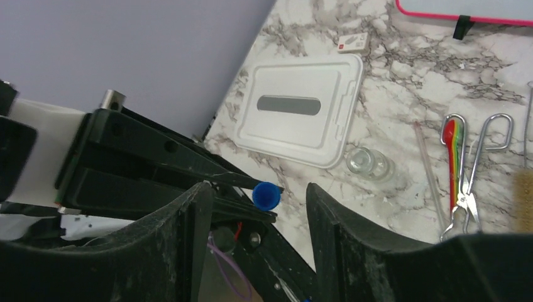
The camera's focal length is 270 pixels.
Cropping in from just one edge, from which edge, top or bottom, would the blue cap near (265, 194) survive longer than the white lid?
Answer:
top
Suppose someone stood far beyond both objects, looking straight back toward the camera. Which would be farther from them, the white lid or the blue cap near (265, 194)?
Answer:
the blue cap
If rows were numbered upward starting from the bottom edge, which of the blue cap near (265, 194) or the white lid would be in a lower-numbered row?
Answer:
the blue cap
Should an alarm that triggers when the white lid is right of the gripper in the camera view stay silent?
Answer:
no
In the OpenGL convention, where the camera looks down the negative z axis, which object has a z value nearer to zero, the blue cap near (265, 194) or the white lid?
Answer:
the blue cap
